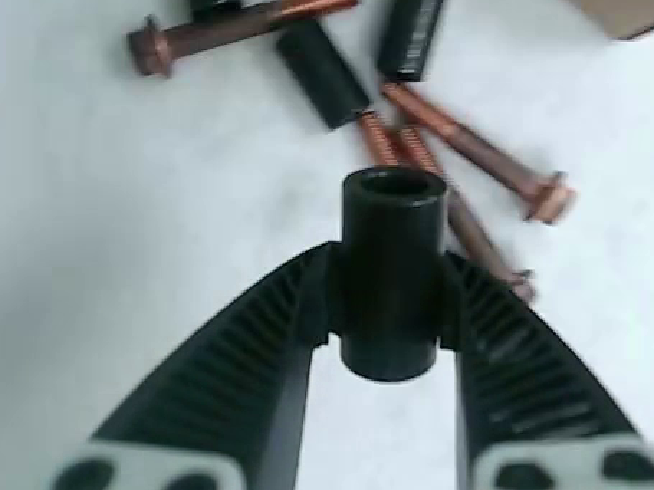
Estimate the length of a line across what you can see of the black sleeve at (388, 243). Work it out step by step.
Physical span ≈ 4.5 cm
Edge pixels: (388, 165), (388, 381)
Span in pixels = 381 - 165 = 216 px
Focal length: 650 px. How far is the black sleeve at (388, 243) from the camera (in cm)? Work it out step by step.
Depth = focal length * physical span / span in pixels = 650 * 4.5 / 216 = 13.5 cm
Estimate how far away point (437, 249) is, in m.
0.13
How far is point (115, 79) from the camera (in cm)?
21.6
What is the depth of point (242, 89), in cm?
21.9
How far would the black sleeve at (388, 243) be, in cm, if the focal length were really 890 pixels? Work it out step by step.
Depth = focal length * physical span / span in pixels = 890 * 4.5 / 216 = 18.5 cm
